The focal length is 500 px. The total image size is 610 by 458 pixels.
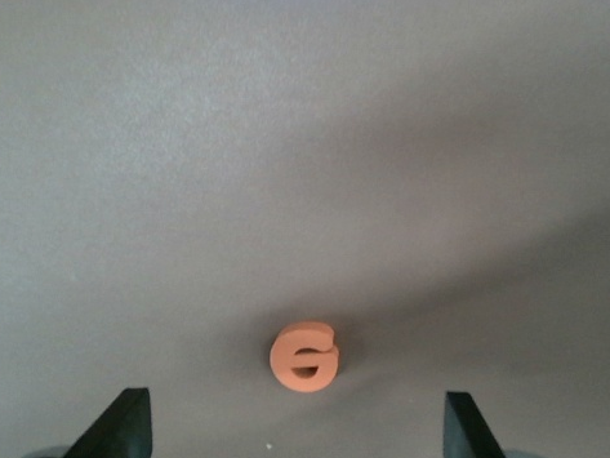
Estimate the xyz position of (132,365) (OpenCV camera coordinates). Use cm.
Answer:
(-7.0, 5.5, 20.7)

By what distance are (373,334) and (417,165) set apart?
0.065 metres

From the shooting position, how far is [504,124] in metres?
0.163

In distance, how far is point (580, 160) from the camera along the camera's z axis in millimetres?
162

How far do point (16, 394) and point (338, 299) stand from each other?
0.479 ft

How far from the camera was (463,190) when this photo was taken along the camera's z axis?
17.0 cm

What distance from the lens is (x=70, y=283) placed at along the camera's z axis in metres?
0.203

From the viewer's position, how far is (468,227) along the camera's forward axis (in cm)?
17.3

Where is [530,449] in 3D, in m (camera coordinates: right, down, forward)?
(0.087, 0.085, 0.188)

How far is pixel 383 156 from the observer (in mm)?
172

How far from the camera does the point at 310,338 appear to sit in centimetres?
18.4

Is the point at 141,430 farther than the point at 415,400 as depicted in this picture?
No

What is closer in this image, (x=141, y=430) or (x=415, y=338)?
(x=141, y=430)

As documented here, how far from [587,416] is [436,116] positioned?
12.6 cm

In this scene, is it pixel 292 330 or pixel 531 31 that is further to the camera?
pixel 292 330

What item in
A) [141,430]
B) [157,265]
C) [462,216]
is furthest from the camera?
[157,265]

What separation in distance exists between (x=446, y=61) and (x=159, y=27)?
9.9 centimetres

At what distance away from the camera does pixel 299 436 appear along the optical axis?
20.3cm

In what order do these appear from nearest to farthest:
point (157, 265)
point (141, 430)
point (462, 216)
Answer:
point (141, 430) < point (462, 216) < point (157, 265)

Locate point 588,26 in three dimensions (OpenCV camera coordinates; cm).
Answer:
(9.1, -6.5, 15.2)

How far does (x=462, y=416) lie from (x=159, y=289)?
0.122 m

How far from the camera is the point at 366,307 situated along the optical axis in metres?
0.186
